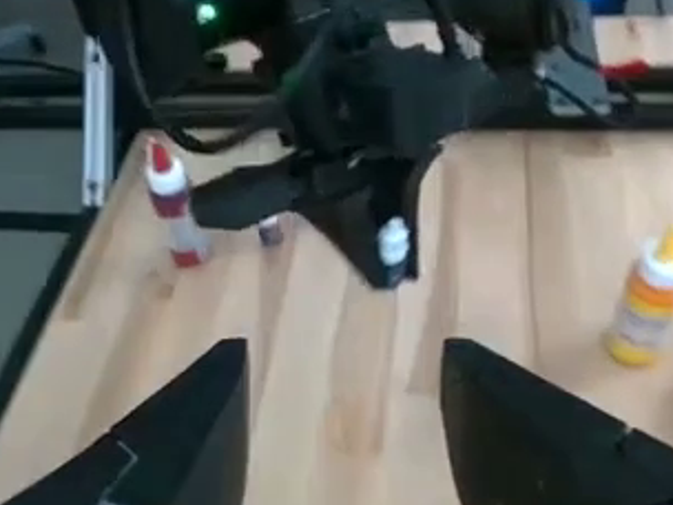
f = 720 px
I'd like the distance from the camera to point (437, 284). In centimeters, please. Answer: about 56.0 centimeters
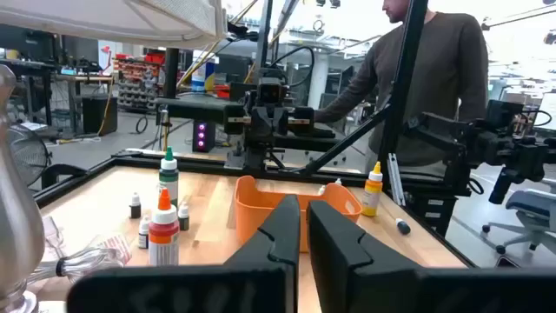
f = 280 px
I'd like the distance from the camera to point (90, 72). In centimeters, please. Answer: about 317.3 centimeters
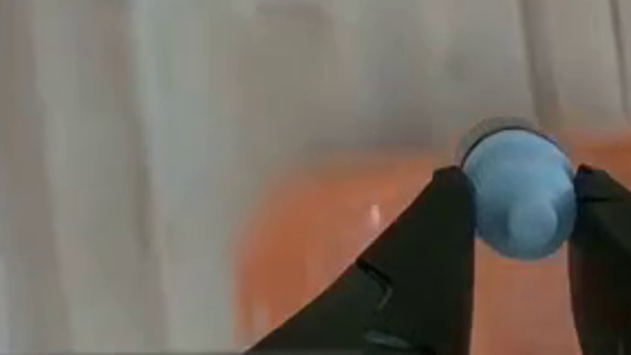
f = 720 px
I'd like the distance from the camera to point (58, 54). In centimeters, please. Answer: about 35.1 centimeters
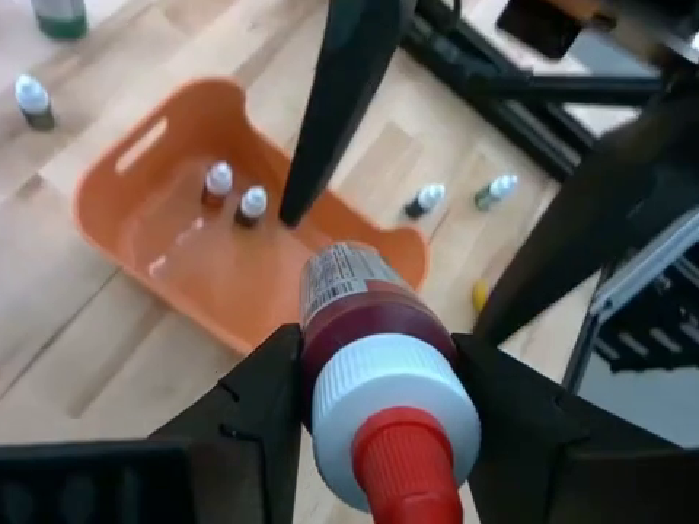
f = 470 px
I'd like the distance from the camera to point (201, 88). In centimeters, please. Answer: about 30.3 centimeters
